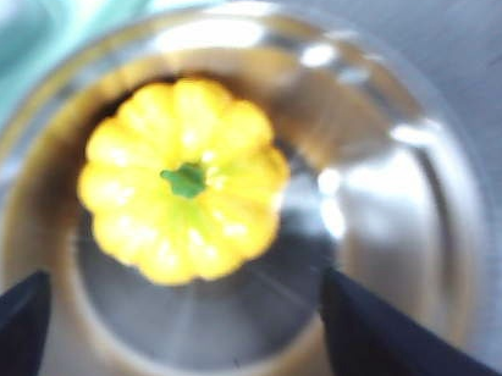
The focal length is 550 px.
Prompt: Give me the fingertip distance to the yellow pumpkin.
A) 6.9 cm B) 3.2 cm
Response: A

